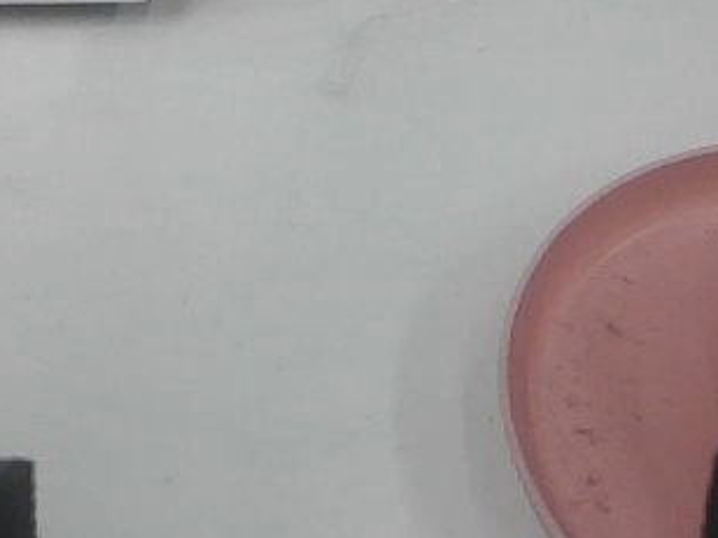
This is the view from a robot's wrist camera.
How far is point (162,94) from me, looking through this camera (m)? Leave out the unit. 0.503
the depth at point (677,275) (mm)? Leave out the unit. 421
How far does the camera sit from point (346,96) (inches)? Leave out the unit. 19.6
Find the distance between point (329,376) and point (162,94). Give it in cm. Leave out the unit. 16.4
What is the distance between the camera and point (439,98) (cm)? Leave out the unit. 49.4
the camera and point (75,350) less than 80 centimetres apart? yep
